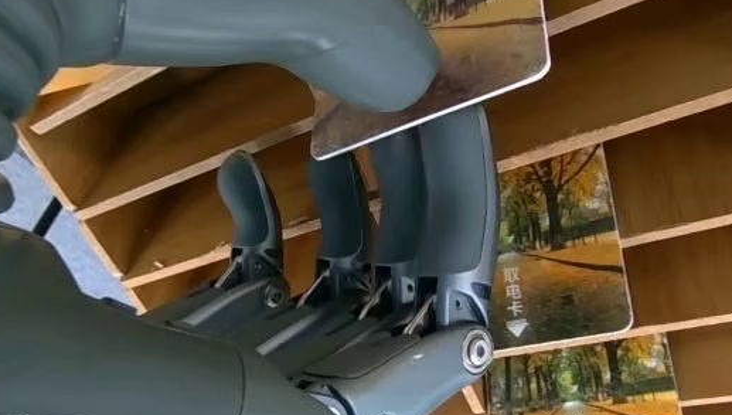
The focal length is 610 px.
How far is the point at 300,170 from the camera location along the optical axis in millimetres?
188

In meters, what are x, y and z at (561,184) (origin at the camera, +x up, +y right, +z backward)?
(0.006, 0.049, -0.150)

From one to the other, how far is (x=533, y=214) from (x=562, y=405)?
0.192 feet

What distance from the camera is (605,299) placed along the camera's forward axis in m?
0.14

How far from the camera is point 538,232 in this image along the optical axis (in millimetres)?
150

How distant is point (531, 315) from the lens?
144 mm

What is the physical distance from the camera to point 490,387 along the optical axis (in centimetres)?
18.1

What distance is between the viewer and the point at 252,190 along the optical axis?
0.17 meters

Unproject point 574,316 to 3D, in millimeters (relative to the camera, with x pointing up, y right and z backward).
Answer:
(-26, 49, -138)

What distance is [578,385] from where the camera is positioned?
167mm

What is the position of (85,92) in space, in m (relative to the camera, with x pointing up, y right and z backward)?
(0.033, -0.079, -0.183)

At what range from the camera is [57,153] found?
0.20 metres

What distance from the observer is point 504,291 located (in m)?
0.15
